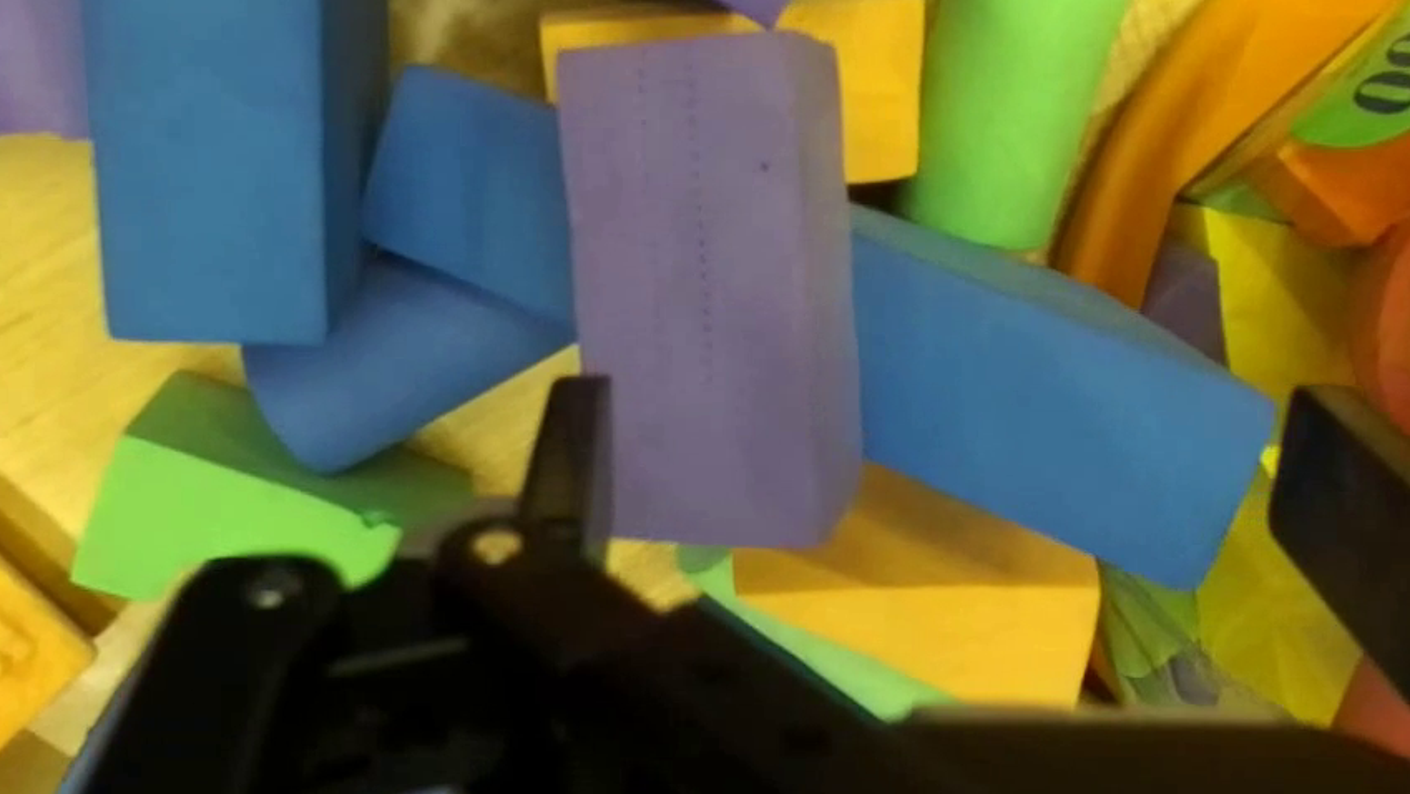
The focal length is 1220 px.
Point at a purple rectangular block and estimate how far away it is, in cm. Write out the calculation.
Position in the image: (700, 128)
Edges: (692, 38), (735, 543)
Size in pixels = √((735 − 692)² + (543 − 38)²) = 507 px
Actual size ≈ 7.5 cm
Distance = focal length × actual size ÷ size in pixels = 1220 × 7.5 ÷ 507 = 18.0 cm
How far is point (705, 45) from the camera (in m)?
0.176
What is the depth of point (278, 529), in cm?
26.5
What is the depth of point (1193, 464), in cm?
19.9
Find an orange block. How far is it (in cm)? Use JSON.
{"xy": [935, 588], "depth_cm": 24.7}
